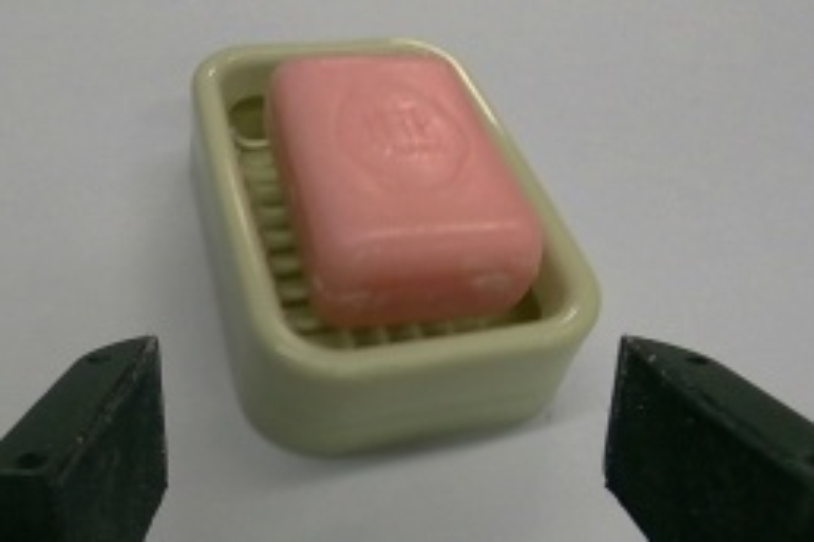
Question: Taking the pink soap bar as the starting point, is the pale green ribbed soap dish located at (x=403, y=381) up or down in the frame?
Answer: Down.

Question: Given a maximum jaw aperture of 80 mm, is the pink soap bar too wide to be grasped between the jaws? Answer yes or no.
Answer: No.

